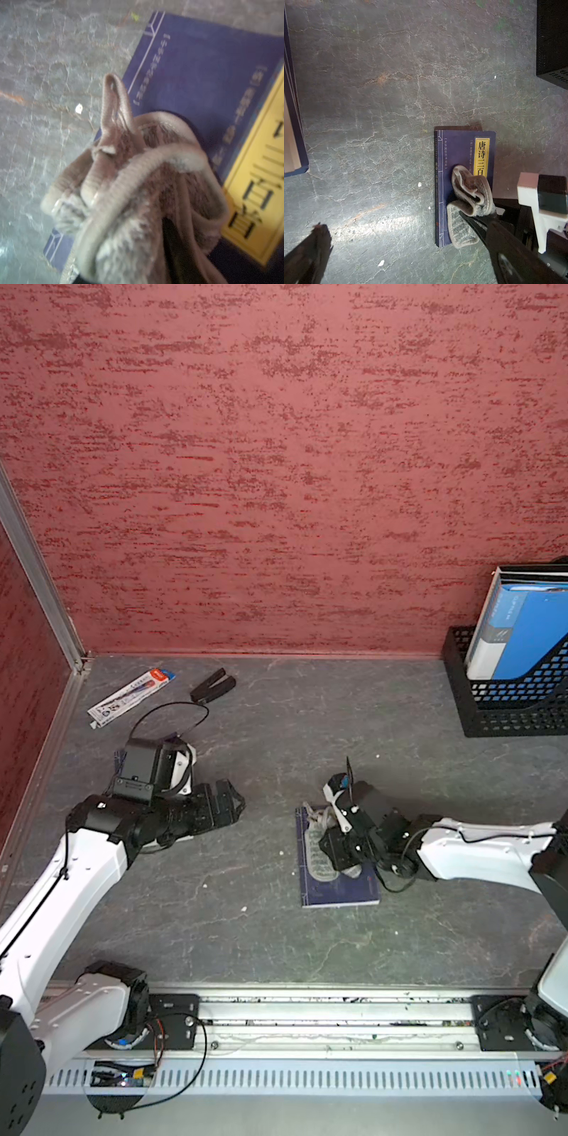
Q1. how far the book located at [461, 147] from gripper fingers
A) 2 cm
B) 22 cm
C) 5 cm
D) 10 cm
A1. B

